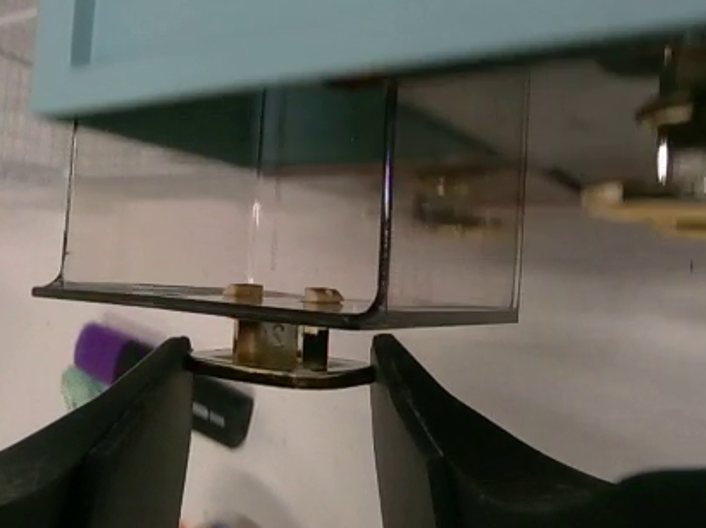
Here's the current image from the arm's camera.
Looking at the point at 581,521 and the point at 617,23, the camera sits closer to the point at 581,521.
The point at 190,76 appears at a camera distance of 11.0 cm.
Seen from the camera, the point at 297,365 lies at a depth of 13.1 cm.
